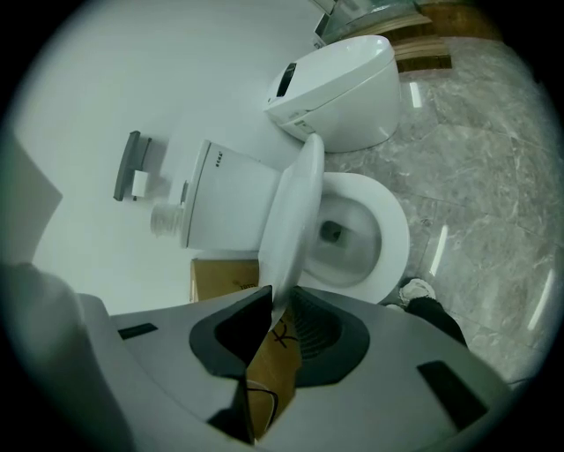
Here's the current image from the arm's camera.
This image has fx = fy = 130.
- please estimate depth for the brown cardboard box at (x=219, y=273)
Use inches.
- 23.9 in
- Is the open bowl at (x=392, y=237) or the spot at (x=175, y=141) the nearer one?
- the open bowl at (x=392, y=237)
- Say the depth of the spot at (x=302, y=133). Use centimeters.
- 62.8 cm
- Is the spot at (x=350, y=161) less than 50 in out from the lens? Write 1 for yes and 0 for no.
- 1
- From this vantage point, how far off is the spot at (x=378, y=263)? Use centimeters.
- 22.7 cm
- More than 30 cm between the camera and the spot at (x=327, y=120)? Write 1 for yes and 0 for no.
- 1
